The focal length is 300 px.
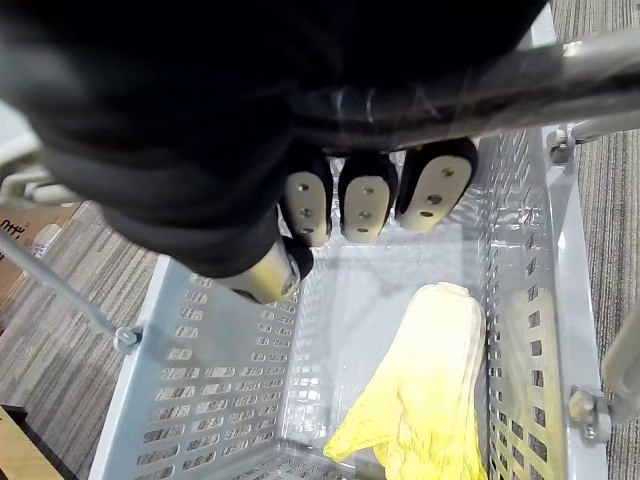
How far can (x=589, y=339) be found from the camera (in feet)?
0.346

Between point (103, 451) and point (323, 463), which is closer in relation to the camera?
point (103, 451)

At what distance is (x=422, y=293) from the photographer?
304 mm

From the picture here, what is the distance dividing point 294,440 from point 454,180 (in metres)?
0.333

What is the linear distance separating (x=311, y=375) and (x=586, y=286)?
28.5 centimetres

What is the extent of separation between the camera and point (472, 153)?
0.242ft

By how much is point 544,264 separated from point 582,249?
0.015 meters

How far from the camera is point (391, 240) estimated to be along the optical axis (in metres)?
0.364

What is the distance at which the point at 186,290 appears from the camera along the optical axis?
212mm

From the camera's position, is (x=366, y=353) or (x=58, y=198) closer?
(x=58, y=198)

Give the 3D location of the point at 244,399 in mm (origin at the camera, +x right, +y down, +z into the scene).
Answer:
(-63, 138, 282)

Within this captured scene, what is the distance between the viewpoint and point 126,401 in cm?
17.4

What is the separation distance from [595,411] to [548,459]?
0.036 metres

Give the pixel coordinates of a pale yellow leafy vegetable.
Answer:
(431,391)

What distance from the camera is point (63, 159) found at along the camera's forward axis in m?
0.051

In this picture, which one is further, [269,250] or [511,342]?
[511,342]

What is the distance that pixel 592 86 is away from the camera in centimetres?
4.9

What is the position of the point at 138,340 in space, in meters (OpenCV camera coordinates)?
(-0.105, 0.054, 0.183)
